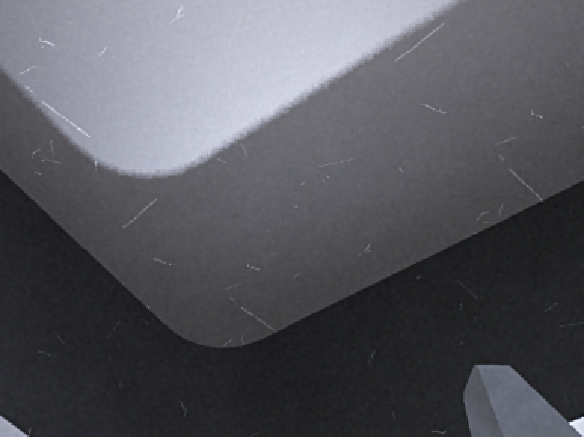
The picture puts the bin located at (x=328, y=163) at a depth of 217 mm.
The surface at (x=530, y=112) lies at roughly 211 mm from the camera.
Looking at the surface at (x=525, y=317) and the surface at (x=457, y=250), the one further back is the surface at (x=457, y=250).
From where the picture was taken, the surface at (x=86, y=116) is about 204 mm away.
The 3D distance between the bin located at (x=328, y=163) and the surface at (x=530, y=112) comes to 55 mm.
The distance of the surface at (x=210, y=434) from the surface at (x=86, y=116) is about 102 mm.
